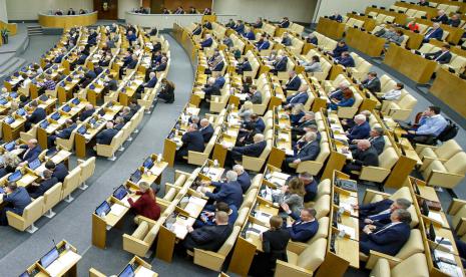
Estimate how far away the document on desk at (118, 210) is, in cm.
585.7
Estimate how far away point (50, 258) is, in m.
4.684
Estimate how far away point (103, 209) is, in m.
5.689
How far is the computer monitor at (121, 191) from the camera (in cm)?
611.3
